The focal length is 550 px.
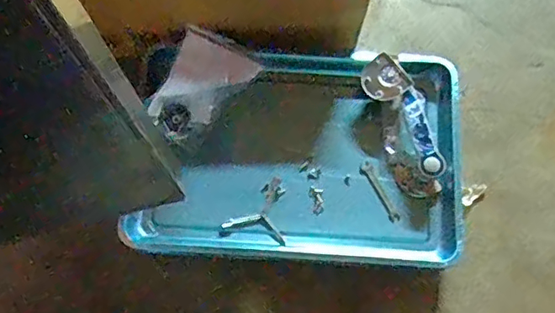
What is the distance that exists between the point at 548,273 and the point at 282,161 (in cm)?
54.1

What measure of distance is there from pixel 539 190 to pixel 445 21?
380mm

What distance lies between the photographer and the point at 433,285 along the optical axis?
3.208 ft

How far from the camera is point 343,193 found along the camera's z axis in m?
0.980

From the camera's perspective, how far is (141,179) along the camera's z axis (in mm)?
968

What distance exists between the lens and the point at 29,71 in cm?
89.8

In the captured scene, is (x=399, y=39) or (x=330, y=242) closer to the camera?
(x=330, y=242)

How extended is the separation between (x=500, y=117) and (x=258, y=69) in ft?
1.589

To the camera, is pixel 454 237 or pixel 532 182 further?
pixel 532 182

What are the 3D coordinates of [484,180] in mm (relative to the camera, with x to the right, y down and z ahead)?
(410, 47, 1082)

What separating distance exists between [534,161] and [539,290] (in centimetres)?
24.4

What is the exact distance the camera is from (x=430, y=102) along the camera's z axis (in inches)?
39.12

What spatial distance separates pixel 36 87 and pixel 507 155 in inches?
34.45

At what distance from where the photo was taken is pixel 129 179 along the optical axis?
96.5 cm

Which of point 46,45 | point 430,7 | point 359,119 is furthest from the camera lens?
point 430,7

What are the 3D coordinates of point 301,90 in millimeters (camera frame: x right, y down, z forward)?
(45, -125, 1035)

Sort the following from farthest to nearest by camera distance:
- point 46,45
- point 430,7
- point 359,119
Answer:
1. point 430,7
2. point 359,119
3. point 46,45

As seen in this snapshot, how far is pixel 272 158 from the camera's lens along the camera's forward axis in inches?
39.43

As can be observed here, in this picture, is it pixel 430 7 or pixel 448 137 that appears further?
pixel 430 7

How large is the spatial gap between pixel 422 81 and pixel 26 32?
2.245ft

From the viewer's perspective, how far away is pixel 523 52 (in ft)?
3.719

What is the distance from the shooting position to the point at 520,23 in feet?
3.734

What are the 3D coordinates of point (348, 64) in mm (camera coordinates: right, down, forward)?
(134, -173, 1029)
